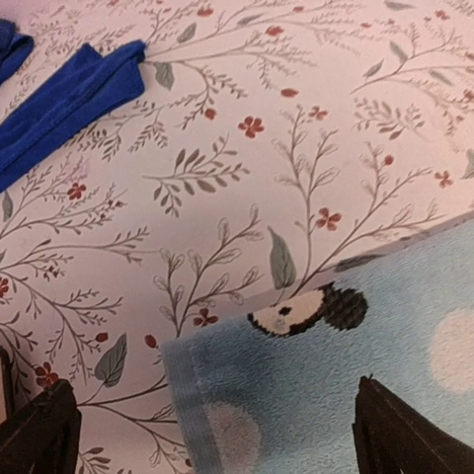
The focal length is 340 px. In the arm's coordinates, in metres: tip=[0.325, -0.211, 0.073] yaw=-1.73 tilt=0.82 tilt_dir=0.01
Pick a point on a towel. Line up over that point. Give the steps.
Towel: pixel (434, 318)
Where the gripper would land: (238, 385)
Gap right in the image ≈ 0.102 m
Gap up in the image ≈ 0.023 m
Image right, in the arm's axes = (cos(yaw), sin(yaw)) = (cos(-1.73), sin(-1.73)) = (-0.159, -0.987)
Image up, in the arm's axes = (-sin(yaw), cos(yaw)) = (0.987, -0.159)
Move = gap right × image right + gap up × image up = 0.102 × (-0.159, -0.987) + 0.023 × (0.987, -0.159) = (0.006, -0.104) m
Target = tip + move = (0.325, -0.211) + (0.006, -0.104) = (0.331, -0.315) m
Distance to move = √(0.006² + (-0.104)²) = 0.104 m
Already lined up (within 0.02 m)? 0.104 ≥ 0.02, so no
